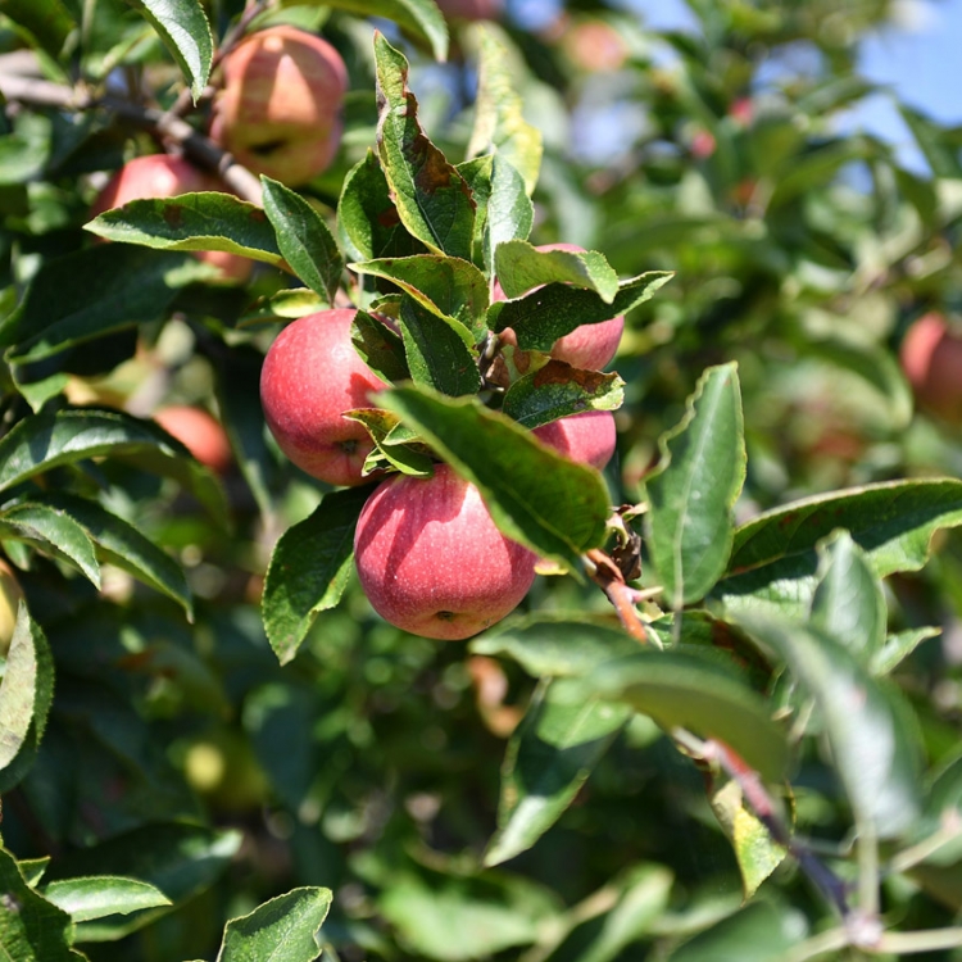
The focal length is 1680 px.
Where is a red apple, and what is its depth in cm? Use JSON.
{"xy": [438, 557], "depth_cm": 64.5}
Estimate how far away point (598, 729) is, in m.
0.702
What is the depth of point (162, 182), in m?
0.803
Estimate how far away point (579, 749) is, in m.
0.698
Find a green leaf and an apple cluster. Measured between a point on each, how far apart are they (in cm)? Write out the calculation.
Green leaf: pixel (697, 490), depth ≈ 63.6 cm
Apple cluster: pixel (418, 514), depth ≈ 64.9 cm
Offset across the image ≈ 10.6 cm
Depth offset = 64.9 − 63.6 = 1.3 cm
Total distance = √(offset across the image² + depth offset²) = √(10.6² + 1.3²) = 10.7 cm
